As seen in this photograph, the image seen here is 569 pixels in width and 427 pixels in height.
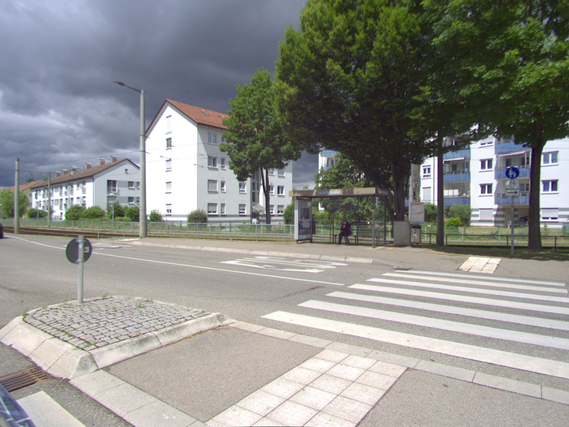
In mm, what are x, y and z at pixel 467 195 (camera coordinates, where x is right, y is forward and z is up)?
(20790, 40927, 1945)

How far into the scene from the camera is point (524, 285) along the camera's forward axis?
783 cm

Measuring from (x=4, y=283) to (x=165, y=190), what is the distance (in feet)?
125

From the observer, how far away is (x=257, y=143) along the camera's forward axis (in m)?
29.8

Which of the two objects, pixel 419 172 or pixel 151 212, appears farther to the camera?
pixel 151 212

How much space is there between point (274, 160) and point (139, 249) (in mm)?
21723

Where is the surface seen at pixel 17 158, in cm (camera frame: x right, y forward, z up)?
(-2442, 3184, 487)

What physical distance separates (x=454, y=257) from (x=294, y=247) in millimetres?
6267

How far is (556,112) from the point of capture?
1258 cm

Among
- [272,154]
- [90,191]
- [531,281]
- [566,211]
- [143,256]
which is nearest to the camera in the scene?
[531,281]

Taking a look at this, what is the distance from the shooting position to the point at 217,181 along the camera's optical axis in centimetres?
4236

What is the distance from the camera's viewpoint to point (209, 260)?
12657mm

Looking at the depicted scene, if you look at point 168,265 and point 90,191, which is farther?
point 90,191

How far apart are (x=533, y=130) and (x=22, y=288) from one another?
60.7 ft

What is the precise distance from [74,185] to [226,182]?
40001 millimetres

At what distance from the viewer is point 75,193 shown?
65.7 metres

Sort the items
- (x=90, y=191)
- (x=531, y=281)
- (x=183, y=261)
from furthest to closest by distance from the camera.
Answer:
(x=90, y=191)
(x=183, y=261)
(x=531, y=281)

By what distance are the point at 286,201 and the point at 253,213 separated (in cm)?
613

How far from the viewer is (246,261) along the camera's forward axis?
1215 cm

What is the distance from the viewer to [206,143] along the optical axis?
4111 centimetres

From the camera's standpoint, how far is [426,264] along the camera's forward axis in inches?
435

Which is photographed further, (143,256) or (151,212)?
(151,212)

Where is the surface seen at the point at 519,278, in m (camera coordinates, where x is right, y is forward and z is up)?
(5.70, 8.78, -1.53)
